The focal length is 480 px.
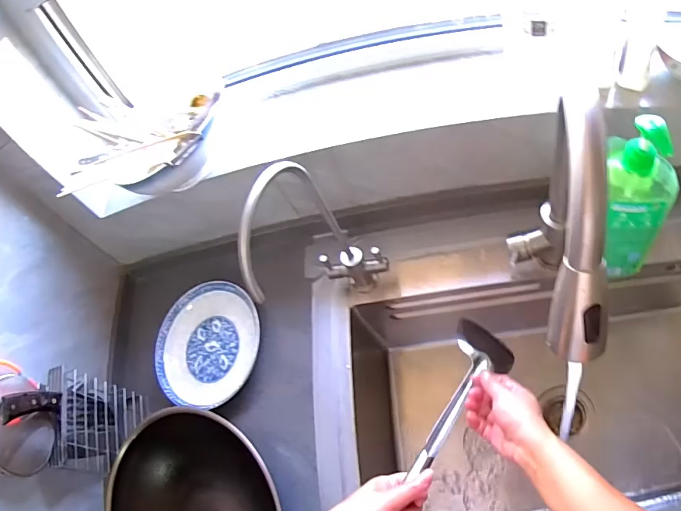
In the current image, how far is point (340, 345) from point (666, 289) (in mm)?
569

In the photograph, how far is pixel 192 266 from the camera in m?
1.098

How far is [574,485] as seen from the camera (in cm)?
35.5

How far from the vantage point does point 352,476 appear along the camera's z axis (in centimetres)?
60.7

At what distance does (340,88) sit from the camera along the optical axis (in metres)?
0.709

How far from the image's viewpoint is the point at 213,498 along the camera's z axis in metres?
0.635

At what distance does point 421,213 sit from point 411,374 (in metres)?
0.477

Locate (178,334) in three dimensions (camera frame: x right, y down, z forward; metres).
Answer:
(-0.283, 0.120, 0.780)

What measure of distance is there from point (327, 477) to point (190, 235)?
1.493ft

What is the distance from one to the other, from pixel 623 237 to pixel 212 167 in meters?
0.582

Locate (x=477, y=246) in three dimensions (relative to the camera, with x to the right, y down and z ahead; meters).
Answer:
(0.196, -0.014, 0.669)

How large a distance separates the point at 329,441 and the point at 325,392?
0.069m

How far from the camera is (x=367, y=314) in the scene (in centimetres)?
87.9

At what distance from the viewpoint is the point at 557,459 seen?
0.383 m

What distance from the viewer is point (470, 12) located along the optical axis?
63.0cm

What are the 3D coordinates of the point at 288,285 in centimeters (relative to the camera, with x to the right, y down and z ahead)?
(-8.5, 4.7, 77.6)

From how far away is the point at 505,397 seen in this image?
0.473 meters
